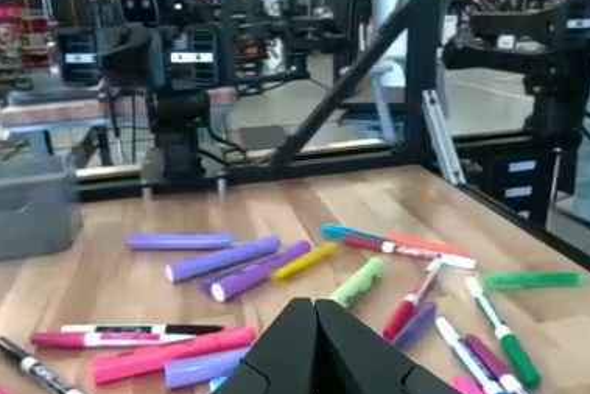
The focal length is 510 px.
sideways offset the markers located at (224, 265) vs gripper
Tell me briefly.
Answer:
Maybe 6.1 centimeters left.
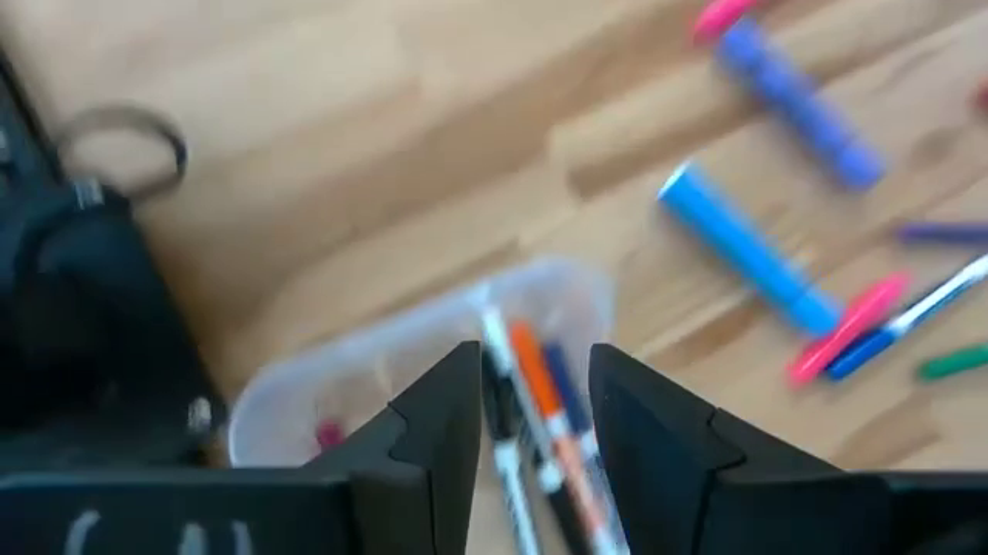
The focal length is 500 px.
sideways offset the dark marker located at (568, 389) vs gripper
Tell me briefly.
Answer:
Maybe 2.5 centimeters right.
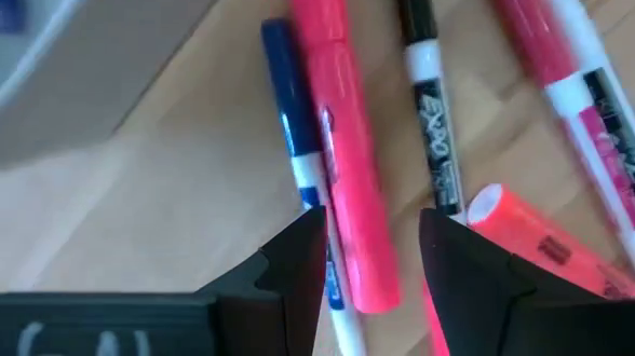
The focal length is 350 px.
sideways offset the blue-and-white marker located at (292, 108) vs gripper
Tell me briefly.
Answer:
Maybe 2.9 centimeters left.
